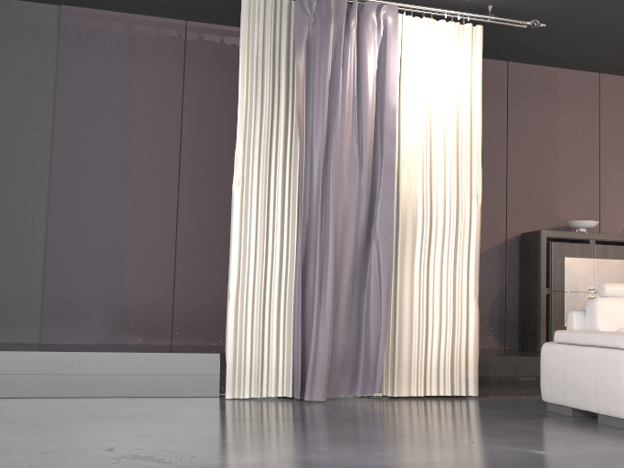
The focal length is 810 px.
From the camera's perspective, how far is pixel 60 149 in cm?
649

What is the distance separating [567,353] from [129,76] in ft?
13.3

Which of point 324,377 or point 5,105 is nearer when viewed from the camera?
point 324,377

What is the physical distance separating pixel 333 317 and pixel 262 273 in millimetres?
580

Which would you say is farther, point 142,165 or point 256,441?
point 142,165

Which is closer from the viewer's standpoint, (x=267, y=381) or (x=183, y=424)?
(x=183, y=424)

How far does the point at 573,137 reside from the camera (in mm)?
7695

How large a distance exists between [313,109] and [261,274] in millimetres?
1213

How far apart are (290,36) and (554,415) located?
125 inches

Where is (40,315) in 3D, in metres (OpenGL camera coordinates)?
(-2.11, -0.64, -6.37)

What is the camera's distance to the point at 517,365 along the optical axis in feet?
20.5

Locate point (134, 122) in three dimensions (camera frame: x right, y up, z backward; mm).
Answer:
(-1442, 904, -6653)

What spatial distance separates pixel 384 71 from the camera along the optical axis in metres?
5.85

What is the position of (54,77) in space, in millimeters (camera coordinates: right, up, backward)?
(-2055, 1251, -6545)

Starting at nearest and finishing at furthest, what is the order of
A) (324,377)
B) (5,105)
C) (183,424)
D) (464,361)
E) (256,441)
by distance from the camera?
(256,441) → (183,424) → (324,377) → (464,361) → (5,105)

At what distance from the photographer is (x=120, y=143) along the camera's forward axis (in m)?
6.61

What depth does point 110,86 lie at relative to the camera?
6.63 m

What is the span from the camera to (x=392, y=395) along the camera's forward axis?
582 cm

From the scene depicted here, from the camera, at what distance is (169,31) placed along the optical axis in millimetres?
6785

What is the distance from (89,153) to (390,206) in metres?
2.50

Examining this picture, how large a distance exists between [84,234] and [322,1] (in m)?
2.60

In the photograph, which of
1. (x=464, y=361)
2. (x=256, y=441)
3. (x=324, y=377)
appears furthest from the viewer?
(x=464, y=361)

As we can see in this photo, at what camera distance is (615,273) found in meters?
7.22
